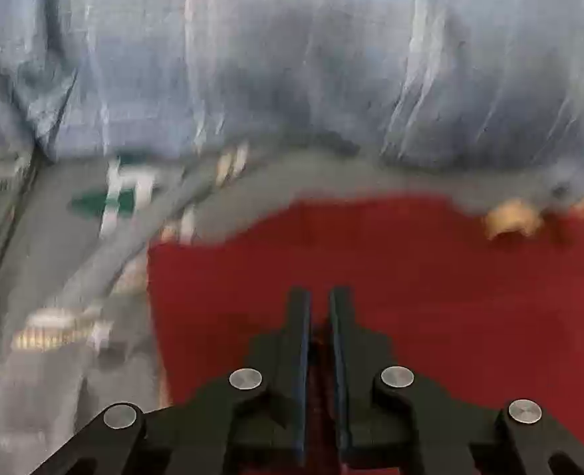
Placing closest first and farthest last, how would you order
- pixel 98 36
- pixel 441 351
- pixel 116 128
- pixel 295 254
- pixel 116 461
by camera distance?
pixel 116 461, pixel 441 351, pixel 295 254, pixel 98 36, pixel 116 128

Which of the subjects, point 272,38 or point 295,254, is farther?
point 272,38

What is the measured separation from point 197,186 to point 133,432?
184 millimetres

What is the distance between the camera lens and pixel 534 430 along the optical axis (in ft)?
0.21

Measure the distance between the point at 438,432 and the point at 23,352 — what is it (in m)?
0.18

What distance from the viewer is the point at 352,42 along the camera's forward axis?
249 millimetres

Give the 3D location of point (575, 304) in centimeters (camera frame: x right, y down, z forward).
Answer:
(16.2, 4.4, 19.6)

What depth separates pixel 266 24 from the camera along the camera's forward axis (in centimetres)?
23.9

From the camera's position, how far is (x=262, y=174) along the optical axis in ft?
0.84

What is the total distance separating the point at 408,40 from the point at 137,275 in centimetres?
22.6

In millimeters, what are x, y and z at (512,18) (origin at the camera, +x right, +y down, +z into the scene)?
(163, -159, 243)

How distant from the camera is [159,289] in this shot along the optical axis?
7.02 inches

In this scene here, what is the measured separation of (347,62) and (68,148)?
0.692 ft

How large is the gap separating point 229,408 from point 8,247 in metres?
0.20

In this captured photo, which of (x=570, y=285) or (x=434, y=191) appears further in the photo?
(x=434, y=191)

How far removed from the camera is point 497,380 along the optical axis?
16.0cm

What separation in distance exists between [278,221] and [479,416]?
16.6 centimetres

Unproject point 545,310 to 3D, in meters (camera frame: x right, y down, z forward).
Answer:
(0.137, 0.044, 0.193)

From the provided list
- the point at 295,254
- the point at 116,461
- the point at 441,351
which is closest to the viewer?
the point at 116,461

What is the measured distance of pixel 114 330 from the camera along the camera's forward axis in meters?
0.18

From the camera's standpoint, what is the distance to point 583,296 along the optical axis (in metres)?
0.20

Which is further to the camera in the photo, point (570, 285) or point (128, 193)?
point (128, 193)

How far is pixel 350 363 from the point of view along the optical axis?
0.09 metres
